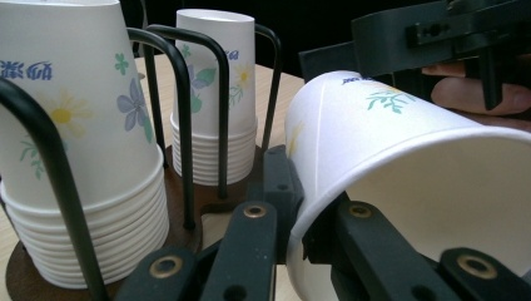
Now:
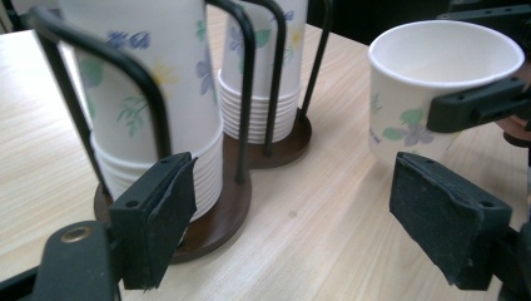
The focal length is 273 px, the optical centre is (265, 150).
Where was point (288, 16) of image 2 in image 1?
[233, 56]
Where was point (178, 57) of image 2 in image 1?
[91, 89]
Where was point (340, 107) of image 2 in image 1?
hidden
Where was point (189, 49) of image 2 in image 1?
[106, 82]
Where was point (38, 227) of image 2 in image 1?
out of view
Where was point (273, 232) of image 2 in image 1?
hidden
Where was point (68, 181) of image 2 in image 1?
out of view
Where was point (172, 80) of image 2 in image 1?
[85, 115]
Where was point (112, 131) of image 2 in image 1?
[15, 173]
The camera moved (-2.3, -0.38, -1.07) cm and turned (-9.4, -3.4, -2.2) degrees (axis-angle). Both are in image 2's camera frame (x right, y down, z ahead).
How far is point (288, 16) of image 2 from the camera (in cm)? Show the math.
Same point in image 1: (233, 56)
Lens distortion: small
Corrected for the turn = (233, 56) rotated by (9.4, 3.4, 2.2) degrees = (252, 2)
Shift in x = 252 - 288 = -36 px
Pixels from centre = 252 - 265 = -13 px
Depth = (focal length * move right - pixels from centre * move ahead) / shift = (273 * (-2.3) - (-13) * (-1.07)) / (-36) = (-627.9 - 13.91) / (-36) = -641.81 / (-36) = 17.8 cm
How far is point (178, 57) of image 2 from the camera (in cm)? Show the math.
Same point in image 1: (91, 89)
Lens distortion: small
Corrected for the turn = (91, 89) rotated by (9.4, 3.4, 2.2) degrees = (108, 36)
Shift in x = 108 - 178 = -70 px
Pixels from centre = 108 - 265 = -157 px
Depth = (focal length * move right - pixels from centre * move ahead) / shift = (273 * (-2.3) - (-157) * (-1.07)) / (-70) = (-627.9 - 167.99) / (-70) = -795.89 / (-70) = 11.4 cm
